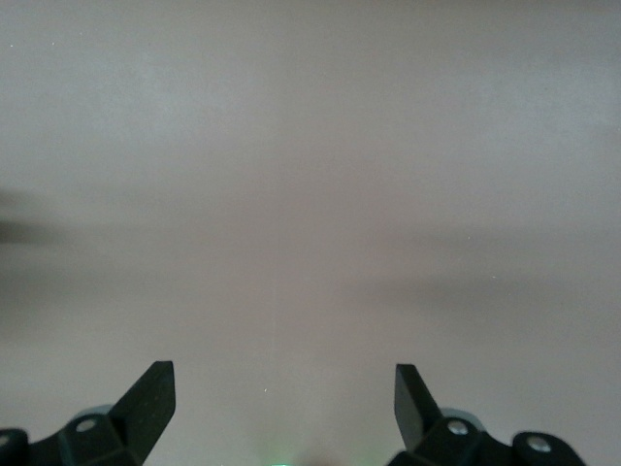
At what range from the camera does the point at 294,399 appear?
65.2 centimetres

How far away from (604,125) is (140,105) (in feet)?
2.244

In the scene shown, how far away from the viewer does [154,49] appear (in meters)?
0.530

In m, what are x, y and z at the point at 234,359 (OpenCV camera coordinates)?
(-0.134, 0.212, 0.636)

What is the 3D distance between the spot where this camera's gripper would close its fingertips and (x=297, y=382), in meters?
0.519

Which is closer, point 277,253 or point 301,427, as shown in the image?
point 277,253

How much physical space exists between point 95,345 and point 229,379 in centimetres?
23.3

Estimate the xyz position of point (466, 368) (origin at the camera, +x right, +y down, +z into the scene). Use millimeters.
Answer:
(261, 228, 637)

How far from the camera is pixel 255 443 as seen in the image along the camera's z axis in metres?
0.674

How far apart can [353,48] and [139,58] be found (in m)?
0.307

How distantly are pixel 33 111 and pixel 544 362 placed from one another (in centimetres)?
90.5

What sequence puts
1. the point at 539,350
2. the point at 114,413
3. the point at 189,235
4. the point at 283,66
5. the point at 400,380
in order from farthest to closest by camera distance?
1. the point at 539,350
2. the point at 189,235
3. the point at 283,66
4. the point at 400,380
5. the point at 114,413

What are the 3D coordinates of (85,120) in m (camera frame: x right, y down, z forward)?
(-0.337, -0.169, 0.553)

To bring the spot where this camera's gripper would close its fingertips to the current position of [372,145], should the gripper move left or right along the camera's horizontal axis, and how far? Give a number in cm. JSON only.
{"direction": "right", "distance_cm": 9.9}

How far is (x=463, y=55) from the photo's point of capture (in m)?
0.530

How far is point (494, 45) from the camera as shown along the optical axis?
0.526m

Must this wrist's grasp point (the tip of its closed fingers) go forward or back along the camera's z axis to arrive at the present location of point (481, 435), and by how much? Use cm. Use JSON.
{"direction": "back", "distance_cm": 6.1}

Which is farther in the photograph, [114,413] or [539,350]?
[539,350]

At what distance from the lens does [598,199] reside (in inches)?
22.54

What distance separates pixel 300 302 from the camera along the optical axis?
61.2 centimetres

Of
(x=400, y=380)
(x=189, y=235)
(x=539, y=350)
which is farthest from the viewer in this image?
(x=539, y=350)

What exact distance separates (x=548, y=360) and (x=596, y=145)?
1.171 ft

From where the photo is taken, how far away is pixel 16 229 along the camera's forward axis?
0.588 m

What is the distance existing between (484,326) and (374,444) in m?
0.290

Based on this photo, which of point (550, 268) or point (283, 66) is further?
point (550, 268)

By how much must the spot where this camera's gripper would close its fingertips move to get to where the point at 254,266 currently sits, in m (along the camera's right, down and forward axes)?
(-0.082, -0.009, 0.436)

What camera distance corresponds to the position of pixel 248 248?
23.33 inches
